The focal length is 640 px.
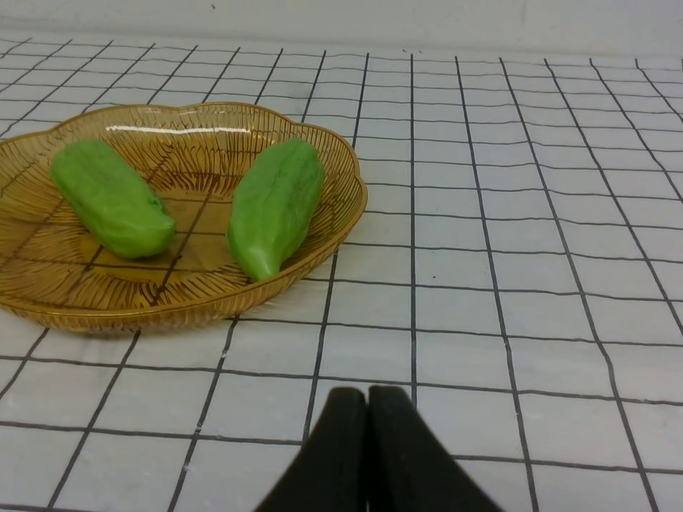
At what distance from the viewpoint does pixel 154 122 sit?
0.485m

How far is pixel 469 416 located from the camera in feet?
0.975

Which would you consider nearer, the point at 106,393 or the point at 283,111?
the point at 106,393

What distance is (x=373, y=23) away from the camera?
72.4 centimetres

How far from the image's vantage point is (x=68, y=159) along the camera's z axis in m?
0.399

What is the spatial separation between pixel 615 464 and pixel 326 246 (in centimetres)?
17.0

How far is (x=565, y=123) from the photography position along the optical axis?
57.3 centimetres

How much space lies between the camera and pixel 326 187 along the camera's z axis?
44.2 cm

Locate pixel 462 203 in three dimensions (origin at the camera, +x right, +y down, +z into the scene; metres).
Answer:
(0.085, -0.037, 0.456)

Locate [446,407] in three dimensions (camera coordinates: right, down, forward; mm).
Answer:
(49, 71, 301)

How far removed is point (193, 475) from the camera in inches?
10.63

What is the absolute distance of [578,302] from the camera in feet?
1.205

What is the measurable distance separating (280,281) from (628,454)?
17.9 cm

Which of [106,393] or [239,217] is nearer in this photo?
[106,393]

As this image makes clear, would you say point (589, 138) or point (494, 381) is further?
point (589, 138)

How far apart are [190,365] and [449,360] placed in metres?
0.131

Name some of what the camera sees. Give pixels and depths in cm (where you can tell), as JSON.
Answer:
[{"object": "cucumbers", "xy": [112, 197], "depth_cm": 36.6}, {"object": "amber plate", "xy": [4, 284]}]
